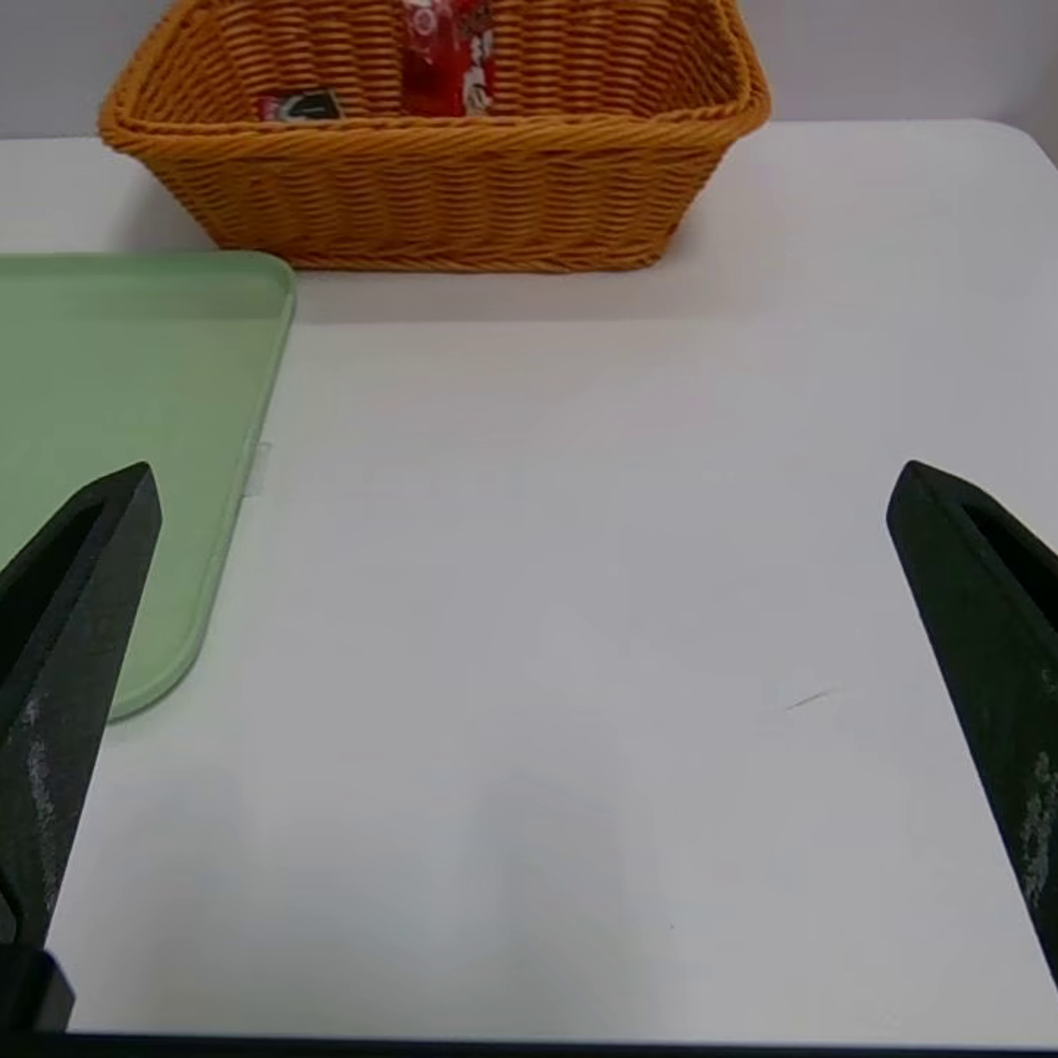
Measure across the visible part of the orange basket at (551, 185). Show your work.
Real span ≈ 26.8 cm
Edge pixels: (103, 135), (742, 135)
Span in pixels = 742 − 103 = 639 px
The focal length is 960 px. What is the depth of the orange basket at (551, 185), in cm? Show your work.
Distance = focal length × real span / span in pixels = 960 × 26.8 / 639 = 40.3 cm
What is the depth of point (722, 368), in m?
0.417
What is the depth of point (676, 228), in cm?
50.1
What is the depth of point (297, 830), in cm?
27.2
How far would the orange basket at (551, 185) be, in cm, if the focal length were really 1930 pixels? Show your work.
Distance = focal length × real span / span in pixels = 1930 × 26.8 / 639 = 80.9 cm
